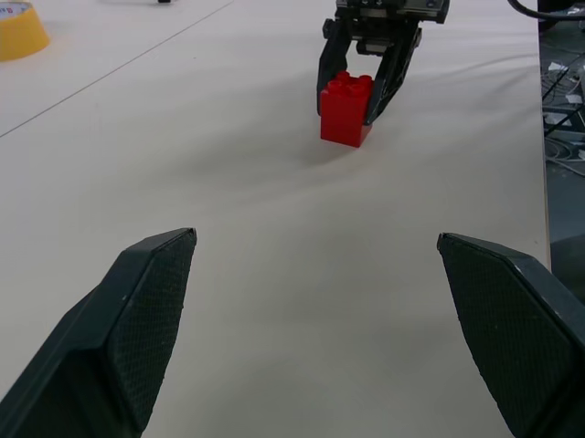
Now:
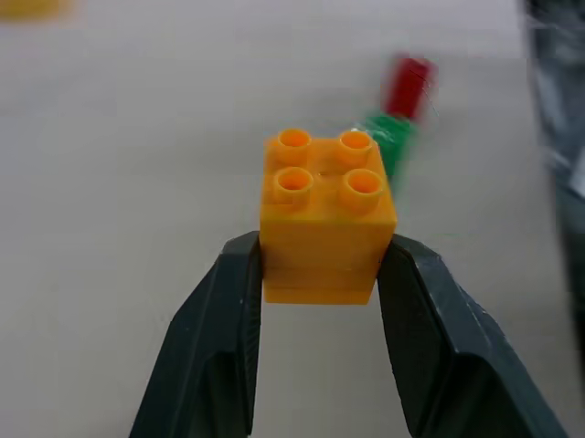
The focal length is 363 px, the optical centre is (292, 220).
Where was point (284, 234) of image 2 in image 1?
moved
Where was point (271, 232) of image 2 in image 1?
moved
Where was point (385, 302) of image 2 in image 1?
on the gripper
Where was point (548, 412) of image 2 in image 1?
on the gripper
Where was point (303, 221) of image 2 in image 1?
moved
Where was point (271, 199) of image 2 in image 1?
moved
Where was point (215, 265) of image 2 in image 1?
on the gripper
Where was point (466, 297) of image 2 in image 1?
on the gripper
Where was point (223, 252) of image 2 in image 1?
on the gripper
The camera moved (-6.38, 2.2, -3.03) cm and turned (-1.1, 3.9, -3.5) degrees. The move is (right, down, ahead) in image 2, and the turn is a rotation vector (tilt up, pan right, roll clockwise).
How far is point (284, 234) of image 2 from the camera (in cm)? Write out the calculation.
Match in image 1: it moved, so can't triangulate
Depth ≈ 8.8 cm
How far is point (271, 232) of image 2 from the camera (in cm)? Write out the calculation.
Match in image 1: it moved, so can't triangulate
Depth ≈ 8.8 cm
